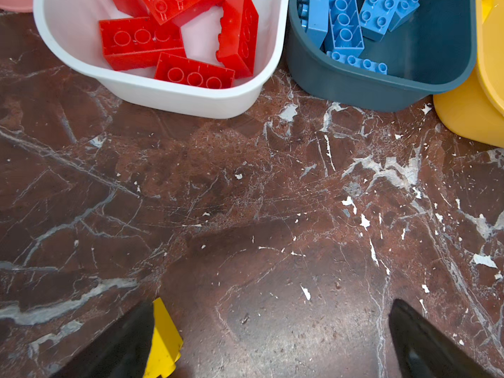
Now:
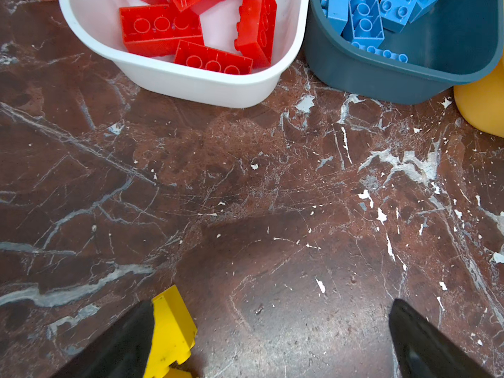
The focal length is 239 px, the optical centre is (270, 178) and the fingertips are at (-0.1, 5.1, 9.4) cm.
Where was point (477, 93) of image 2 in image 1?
[454, 100]
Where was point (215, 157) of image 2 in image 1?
[199, 167]
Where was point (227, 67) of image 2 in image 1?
[209, 78]
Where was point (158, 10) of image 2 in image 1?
[138, 23]
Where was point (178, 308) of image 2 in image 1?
[162, 321]
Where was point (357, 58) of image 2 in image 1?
[336, 70]
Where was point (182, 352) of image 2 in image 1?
[166, 367]
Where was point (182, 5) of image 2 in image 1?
[162, 19]
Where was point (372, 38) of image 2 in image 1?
[352, 48]
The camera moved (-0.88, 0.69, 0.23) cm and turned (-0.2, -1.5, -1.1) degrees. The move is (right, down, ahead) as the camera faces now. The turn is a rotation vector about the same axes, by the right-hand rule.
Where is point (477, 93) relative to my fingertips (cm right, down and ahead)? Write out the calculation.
Match in image 1: (454, 100)
Lens distortion: small
Without the rotation = (454, 100) rotated by (0.2, 1.5, 1.1) degrees = (466, 101)
Disparity in x = 466 − 477 = -11 px
Pixels from centre = 466 − 270 = 196 px
Depth = (focal length × move right − pixels from centre × move ahead) ÷ disparity = (239 × (-0.88) − 196 × 0.23) ÷ (-11) = (-210.32 − 45.08) ÷ (-11) = -255.4 ÷ (-11) = 23.2 cm
Right of the camera ≈ 20.1 cm
Down from the camera ≈ -7.8 cm
Offset = (right, down, depth) − fingertips = (20.1, -7.8, 23.2) − (-0.1, 5.1, 9.4) = (20.2, -12.9, 13.8) cm
Between the fingers? no
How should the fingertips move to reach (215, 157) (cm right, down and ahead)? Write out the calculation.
Match in image 1: (199, 167)
Lens distortion: small
Without the rotation = (199, 167) rotated by (0.2, 1.5, 1.1) degrees = (206, 165)
Disparity in x = 206 − 215 = -9 px, too small to triangulate
Depth ≈ 21.3 cm
Right of the camera = (x − centre x) × depth ÷ focal length = (215 − 270) × 21.3 ÷ 239 = -4.9 cm
Down from the camera = (y − centre y) × depth ÷ focal length = (157 − 178) × 21.3 ÷ 239 = -1.9 cm
Offset = (right, down, depth) − fingertips = (-4.9, -1.9, 21.3) − (-0.1, 5.1, 9.4) = (-4.8, -7.0, 11.9) cm
Between the fingers? no
